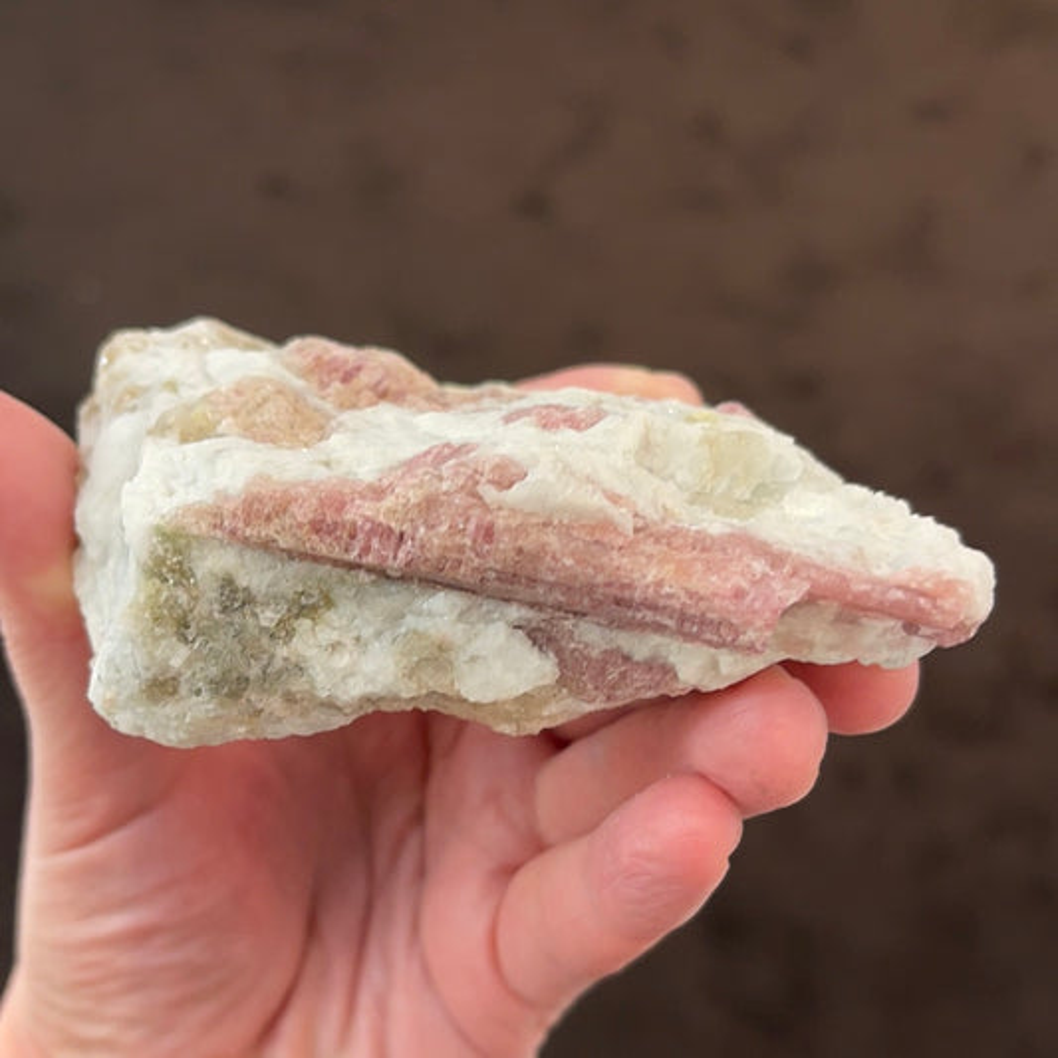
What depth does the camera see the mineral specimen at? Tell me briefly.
Looks like 7.9 inches.

